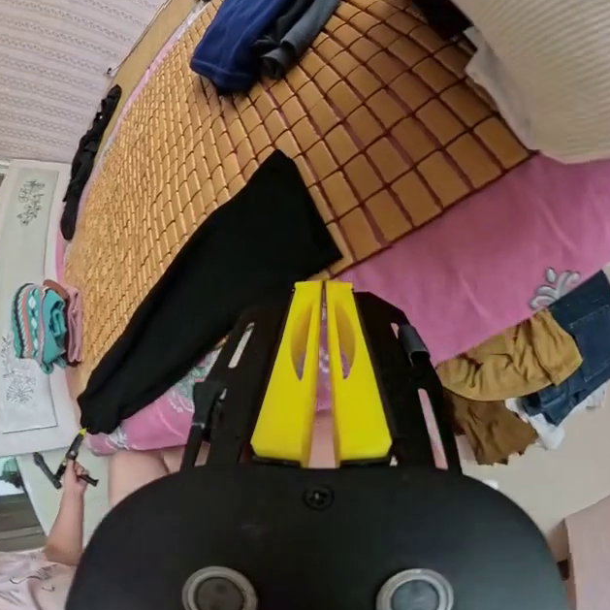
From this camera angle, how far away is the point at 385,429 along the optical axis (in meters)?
0.063

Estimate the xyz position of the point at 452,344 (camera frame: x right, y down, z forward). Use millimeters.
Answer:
(111, 31, 186)

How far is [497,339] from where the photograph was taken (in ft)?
1.602

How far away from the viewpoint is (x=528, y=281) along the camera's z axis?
0.146m

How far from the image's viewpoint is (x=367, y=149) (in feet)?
0.634

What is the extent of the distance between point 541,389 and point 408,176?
1.732 ft

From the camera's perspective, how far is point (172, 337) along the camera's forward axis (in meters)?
0.354

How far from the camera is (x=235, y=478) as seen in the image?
0.165ft

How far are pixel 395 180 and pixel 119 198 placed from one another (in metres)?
0.689

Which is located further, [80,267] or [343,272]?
[80,267]

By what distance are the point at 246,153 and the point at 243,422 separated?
0.298 m

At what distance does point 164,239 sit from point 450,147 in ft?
1.302

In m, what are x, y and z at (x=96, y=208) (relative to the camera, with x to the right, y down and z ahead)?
(-0.714, -0.312, 0.733)

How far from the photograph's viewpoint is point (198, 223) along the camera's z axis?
331mm

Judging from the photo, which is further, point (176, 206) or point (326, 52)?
point (176, 206)

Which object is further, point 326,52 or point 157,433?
point 157,433

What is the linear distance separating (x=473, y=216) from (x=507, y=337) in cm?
47.2

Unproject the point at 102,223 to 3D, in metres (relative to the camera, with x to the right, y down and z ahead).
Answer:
(-0.609, -0.229, 0.662)

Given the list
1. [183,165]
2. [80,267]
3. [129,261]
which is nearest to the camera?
[183,165]

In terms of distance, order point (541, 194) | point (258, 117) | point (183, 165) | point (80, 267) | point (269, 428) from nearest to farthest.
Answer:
point (269, 428) → point (541, 194) → point (258, 117) → point (183, 165) → point (80, 267)

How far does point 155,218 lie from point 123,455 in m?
0.658

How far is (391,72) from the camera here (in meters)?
0.173

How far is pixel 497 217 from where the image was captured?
0.471 ft
